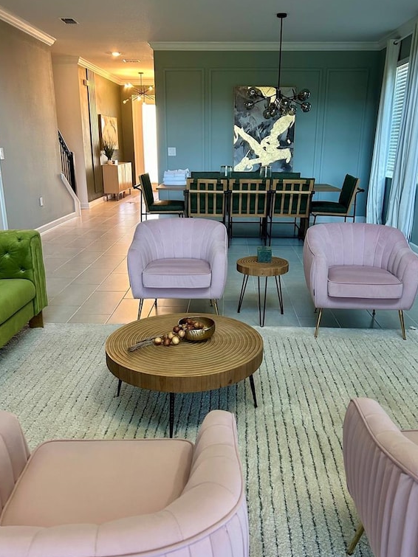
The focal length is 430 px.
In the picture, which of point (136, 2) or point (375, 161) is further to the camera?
point (375, 161)

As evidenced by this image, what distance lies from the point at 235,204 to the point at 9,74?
3.25m

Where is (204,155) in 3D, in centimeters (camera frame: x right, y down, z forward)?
(-8, -212, 736)

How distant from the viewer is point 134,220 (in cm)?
744

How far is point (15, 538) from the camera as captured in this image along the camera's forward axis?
27.2 inches

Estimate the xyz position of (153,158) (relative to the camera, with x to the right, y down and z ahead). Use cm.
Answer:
(-158, -345, 1236)

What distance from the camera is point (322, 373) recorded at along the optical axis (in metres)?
2.52

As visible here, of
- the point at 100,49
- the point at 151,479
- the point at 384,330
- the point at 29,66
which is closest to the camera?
the point at 151,479

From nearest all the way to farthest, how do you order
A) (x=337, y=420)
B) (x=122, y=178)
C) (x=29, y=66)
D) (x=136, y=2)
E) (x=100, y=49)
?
(x=337, y=420) → (x=136, y=2) → (x=29, y=66) → (x=100, y=49) → (x=122, y=178)

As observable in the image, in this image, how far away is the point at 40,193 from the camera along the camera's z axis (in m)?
6.36

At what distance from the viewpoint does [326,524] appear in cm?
151

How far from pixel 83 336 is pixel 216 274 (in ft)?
3.37

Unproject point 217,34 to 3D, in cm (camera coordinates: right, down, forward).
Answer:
(13, -355, 620)

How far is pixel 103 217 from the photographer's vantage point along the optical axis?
25.5 ft

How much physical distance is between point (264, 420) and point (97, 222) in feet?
19.3

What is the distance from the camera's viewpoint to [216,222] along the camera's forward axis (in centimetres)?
342

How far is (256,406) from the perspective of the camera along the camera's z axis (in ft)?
7.23

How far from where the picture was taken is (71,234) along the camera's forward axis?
637cm

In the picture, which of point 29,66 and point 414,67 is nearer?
point 414,67

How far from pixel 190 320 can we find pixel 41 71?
18.8 feet

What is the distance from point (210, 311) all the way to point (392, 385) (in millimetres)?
1538

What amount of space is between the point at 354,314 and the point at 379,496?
8.38 feet
